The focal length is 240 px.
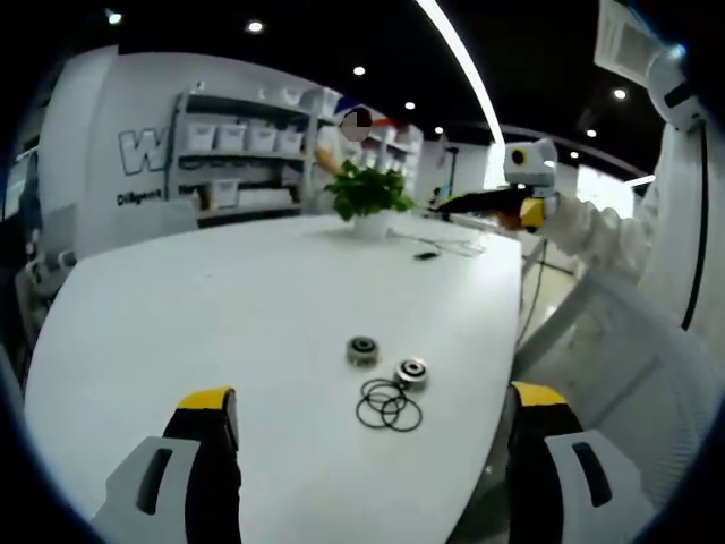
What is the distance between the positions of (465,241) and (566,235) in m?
0.95

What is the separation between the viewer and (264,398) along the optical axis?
21.3cm

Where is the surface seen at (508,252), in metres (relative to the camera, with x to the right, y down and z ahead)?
(0.758, -0.143, 1.142)

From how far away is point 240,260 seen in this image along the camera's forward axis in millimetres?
586

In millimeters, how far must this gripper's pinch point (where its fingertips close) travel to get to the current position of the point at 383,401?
140

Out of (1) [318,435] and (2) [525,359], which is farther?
(2) [525,359]

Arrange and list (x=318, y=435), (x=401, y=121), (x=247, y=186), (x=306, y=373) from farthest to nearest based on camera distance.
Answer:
(x=401, y=121) → (x=247, y=186) → (x=306, y=373) → (x=318, y=435)

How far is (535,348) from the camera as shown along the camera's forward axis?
0.989 ft

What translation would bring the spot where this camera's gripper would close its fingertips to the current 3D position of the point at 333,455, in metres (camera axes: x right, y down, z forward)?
(-0.033, 0.094, 0.051)

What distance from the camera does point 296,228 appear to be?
103.2 cm

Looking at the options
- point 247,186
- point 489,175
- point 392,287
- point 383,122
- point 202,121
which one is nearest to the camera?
point 392,287

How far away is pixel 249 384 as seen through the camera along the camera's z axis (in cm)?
22.5

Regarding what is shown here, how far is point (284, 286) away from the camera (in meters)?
0.47

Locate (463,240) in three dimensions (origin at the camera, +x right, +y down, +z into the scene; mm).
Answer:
(513, -202, 1207)

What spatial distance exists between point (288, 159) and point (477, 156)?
160.68 inches

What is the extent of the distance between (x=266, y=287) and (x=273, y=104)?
7.323 ft

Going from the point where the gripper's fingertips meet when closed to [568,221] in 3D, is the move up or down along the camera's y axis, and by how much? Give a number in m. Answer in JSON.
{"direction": "up", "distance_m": 0.143}

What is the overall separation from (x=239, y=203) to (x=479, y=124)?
4.40 m

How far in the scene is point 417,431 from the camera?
0.653 feet

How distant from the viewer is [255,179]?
2.48 metres

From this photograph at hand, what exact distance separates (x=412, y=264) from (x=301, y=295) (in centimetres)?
36.8

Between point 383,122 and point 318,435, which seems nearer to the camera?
point 318,435

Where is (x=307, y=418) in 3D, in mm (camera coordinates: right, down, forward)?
(-58, 136, 200)

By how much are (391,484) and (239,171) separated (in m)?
2.95

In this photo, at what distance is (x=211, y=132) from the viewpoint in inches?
56.48

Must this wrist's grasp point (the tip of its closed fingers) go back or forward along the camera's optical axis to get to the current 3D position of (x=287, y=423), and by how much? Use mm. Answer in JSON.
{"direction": "forward", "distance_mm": 75}

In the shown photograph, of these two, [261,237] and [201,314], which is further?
[261,237]
